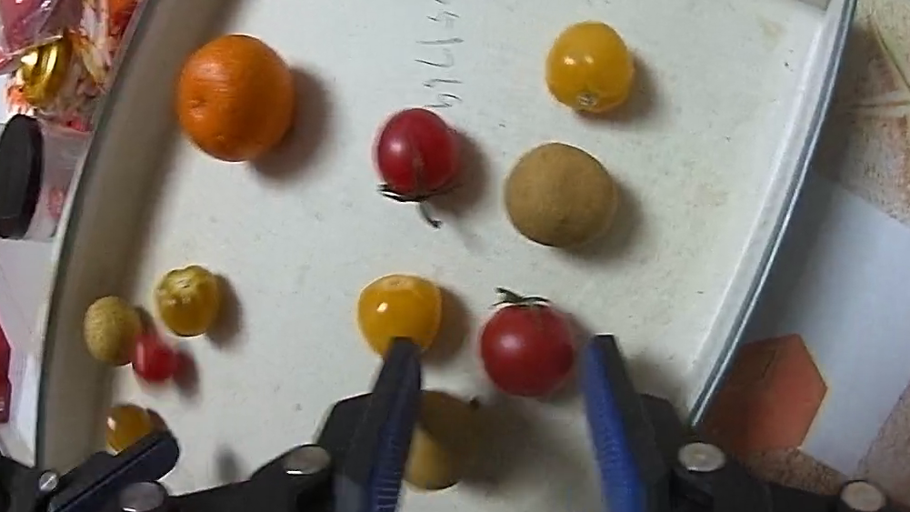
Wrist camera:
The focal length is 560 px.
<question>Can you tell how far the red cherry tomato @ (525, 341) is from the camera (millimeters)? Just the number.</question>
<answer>121</answer>
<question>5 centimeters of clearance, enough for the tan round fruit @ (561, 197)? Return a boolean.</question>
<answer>true</answer>
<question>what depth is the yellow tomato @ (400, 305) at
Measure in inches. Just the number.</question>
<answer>5.2</answer>
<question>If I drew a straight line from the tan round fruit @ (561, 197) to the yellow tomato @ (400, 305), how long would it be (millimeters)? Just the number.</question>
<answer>47</answer>
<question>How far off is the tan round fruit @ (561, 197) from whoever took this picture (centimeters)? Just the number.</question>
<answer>12.1</answer>
